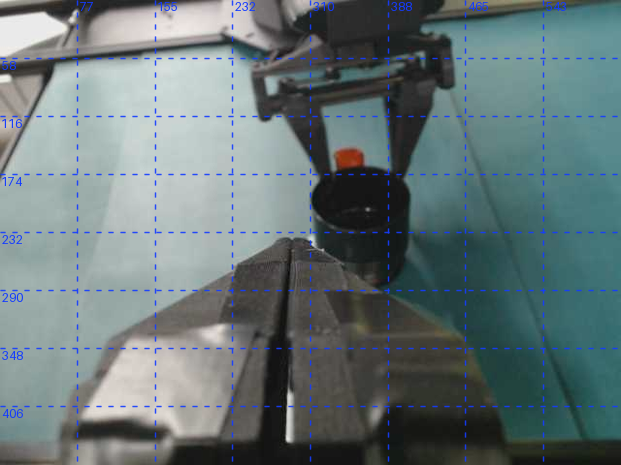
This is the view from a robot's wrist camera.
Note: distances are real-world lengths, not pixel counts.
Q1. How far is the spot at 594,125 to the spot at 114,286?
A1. 18.2 in

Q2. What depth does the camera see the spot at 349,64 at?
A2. 15.4 in

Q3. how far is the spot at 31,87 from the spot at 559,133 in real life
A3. 23.6 in

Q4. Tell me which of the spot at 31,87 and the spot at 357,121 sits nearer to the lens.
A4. the spot at 357,121

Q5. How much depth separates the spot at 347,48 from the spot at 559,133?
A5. 7.5 in

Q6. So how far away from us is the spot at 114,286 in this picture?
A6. 18.9 in

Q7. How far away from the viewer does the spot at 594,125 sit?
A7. 22.8 in

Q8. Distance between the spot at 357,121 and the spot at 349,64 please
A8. 8.7 in

